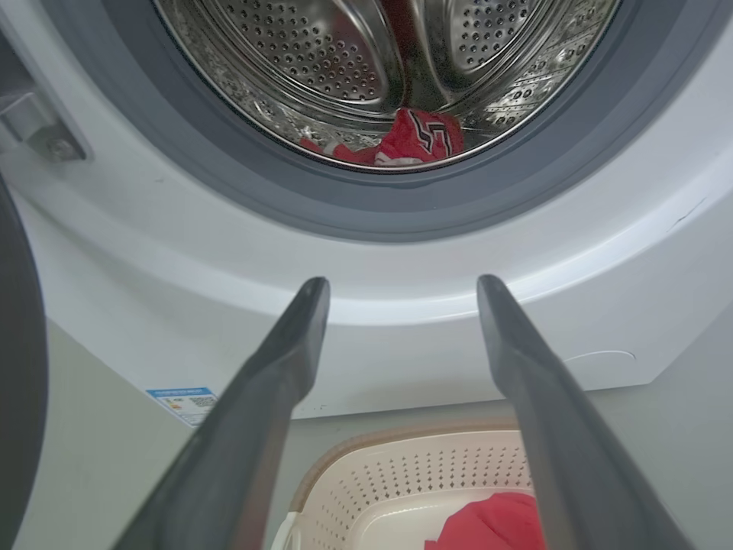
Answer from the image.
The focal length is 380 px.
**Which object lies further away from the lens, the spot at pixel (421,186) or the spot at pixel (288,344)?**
The spot at pixel (421,186).

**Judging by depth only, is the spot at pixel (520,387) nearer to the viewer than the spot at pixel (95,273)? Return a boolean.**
True

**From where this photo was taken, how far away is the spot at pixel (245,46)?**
54.2 centimetres.

